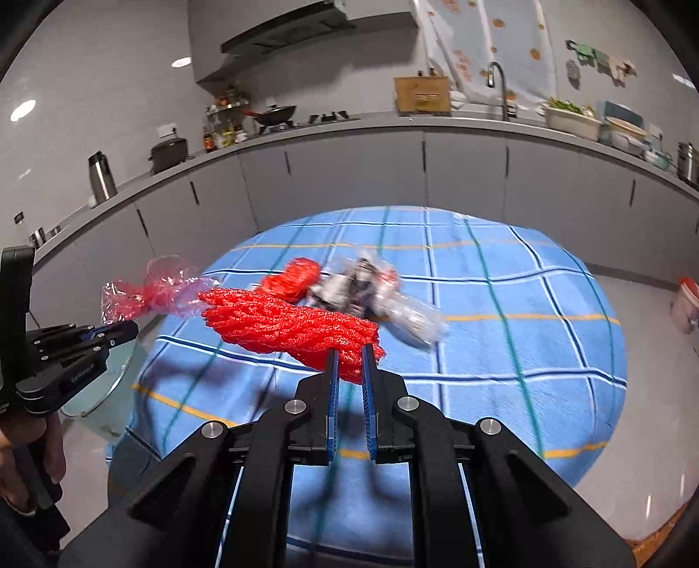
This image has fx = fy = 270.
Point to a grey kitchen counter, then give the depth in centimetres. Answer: (393,122), 117cm
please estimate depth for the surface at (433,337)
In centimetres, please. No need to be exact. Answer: 25cm
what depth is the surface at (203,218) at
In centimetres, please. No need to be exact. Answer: 150cm
